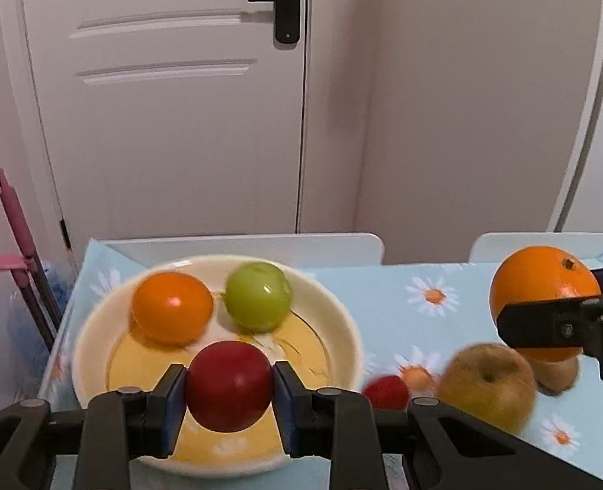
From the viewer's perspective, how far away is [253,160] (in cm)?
128.2

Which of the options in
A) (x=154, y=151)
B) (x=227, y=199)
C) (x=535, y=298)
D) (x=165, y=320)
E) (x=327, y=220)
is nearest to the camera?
(x=535, y=298)

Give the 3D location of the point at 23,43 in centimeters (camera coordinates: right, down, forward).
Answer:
(-72.1, -56.8, 93.2)

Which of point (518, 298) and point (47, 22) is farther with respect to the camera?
point (47, 22)

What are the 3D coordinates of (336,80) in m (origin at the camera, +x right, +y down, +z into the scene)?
(0.108, -0.459, 1.181)

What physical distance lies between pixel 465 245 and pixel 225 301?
58.8 cm

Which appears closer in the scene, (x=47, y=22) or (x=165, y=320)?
(x=165, y=320)

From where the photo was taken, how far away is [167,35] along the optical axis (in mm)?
1031

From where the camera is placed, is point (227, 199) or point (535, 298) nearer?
point (535, 298)

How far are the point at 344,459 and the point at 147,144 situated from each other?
1.25 metres

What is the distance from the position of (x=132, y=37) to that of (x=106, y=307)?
3.169ft

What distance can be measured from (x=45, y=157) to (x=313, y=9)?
87.2 centimetres

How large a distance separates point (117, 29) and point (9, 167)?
47.9 centimetres

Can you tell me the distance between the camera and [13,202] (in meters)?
0.42

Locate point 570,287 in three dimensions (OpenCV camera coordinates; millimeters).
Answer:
(115, 15, 162)

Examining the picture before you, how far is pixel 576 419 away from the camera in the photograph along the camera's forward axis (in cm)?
29.1

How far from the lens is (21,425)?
0.07m

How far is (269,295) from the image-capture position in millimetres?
319

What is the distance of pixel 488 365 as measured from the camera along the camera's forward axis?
0.26m

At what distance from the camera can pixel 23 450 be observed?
6.4 centimetres

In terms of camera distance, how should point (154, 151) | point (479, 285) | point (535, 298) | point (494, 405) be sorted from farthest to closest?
point (154, 151) > point (479, 285) > point (494, 405) > point (535, 298)

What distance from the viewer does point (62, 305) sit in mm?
799

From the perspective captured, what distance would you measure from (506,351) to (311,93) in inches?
41.35
